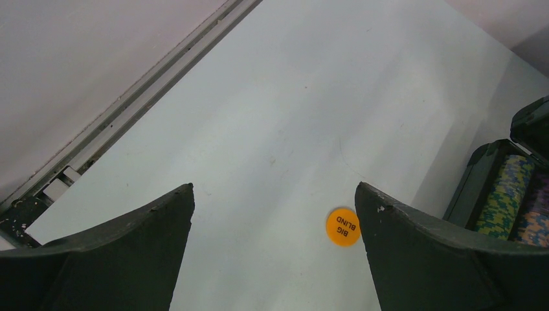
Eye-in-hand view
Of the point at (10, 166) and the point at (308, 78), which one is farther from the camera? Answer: The point at (308, 78).
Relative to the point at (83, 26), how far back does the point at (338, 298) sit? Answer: 6.5 centimetres.
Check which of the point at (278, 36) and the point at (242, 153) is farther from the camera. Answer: The point at (278, 36).
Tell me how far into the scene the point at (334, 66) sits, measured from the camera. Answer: 43.5 centimetres.
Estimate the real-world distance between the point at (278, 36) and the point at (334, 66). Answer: 9.9 centimetres.
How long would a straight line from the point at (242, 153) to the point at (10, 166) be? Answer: 26.4 centimetres.
